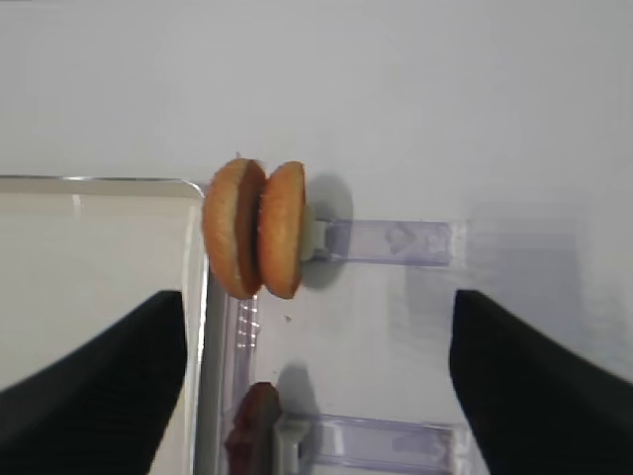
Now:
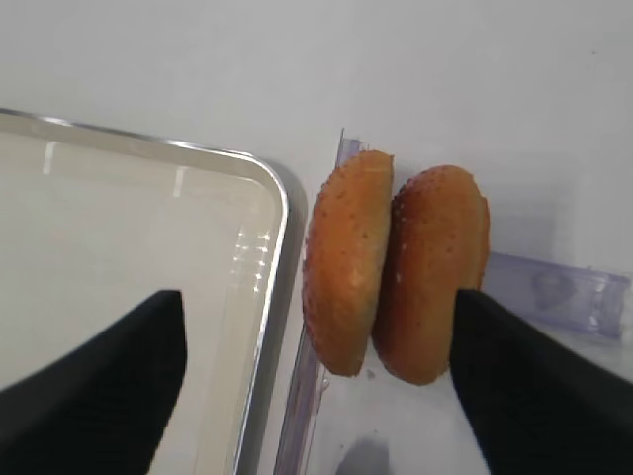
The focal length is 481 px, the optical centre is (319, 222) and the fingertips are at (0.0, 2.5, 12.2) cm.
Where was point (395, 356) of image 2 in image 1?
[266, 278]
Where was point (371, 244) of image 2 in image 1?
[226, 206]
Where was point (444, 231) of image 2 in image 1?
[277, 196]
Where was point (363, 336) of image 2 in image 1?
[232, 261]
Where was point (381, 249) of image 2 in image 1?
[232, 208]
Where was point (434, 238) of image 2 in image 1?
[272, 202]
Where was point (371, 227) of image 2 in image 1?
[226, 196]
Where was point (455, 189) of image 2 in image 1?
[286, 172]
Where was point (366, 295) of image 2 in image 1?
[226, 234]
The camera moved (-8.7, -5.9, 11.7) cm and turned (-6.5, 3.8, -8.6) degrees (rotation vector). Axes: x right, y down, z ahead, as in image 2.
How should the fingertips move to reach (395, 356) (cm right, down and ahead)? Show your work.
Match in image 1: (266, 278)
Lens distortion: small
Corrected for the turn = (266, 278) rotated by (6.5, -3.8, 8.6) degrees = (230, 213)
Shift in x = 230 - 395 = -165 px
Pixels from centre = 230 - 319 = -89 px
Depth = (focal length · move right - pixels from centre · move ahead) / shift = (481 · (-8.7) - (-89) · 11.7) / (-165) = (-4184.7 - (-1041.3)) / (-165) = -3143.4 / (-165) = 19.1 cm
Right of the camera = (x - centre x) · depth / focal length = (395 - 319) · 19.1 / 481 = 3.0 cm
Down from the camera = (y - centre y) · depth / focal length = (356 - 222) · 19.1 / 481 = 5.3 cm
Offset = (right, down, depth) - fingertips = (3.0, 5.3, 19.1) - (0.0, 2.5, 12.2) = (3.0, 2.8, 6.9) cm
Would the fingertips close on that exact spot? no
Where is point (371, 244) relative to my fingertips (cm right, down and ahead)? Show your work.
Match in image 1: (226, 206)
Lens distortion: small
Corrected for the turn = (226, 206) rotated by (6.5, -3.8, 8.6) degrees = (199, 134)
Shift in x = 199 - 371 = -172 px
Pixels from centre = 199 - 319 = -120 px
Depth = (focal length · move right - pixels from centre · move ahead) / shift = (481 · (-8.7) - (-120) · 11.7) / (-172) = (-4184.7 - (-1404)) / (-172) = -2780.7 / (-172) = 16.2 cm
Right of the camera = (x - centre x) · depth / focal length = (371 - 319) · 16.2 / 481 = 1.8 cm
Down from the camera = (y - centre y) · depth / focal length = (244 - 222) · 16.2 / 481 = 0.7 cm
Offset = (right, down, depth) - fingertips = (1.8, 0.7, 16.2) - (0.0, 2.5, 12.2) = (1.8, -1.8, 4.0) cm
Would the fingertips close on that exact spot? no
